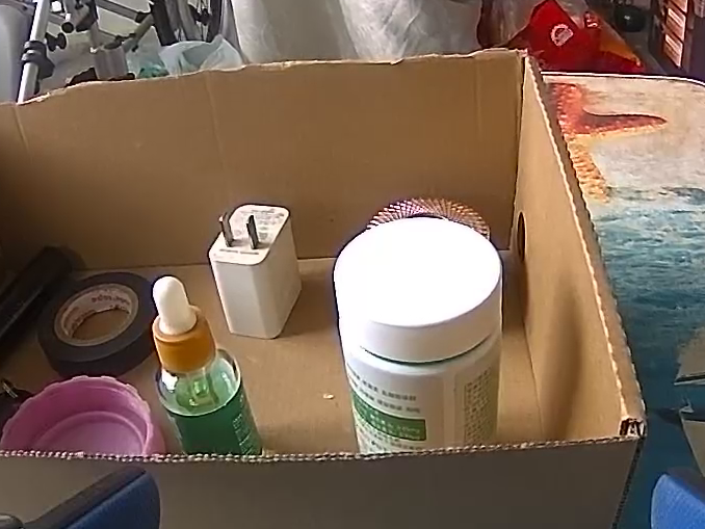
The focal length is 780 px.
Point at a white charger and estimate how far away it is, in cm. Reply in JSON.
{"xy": [256, 265], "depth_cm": 34.6}
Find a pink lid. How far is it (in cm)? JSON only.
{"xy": [88, 415], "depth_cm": 32.9}
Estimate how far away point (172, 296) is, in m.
0.257
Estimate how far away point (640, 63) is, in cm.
154.3
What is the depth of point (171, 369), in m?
0.273
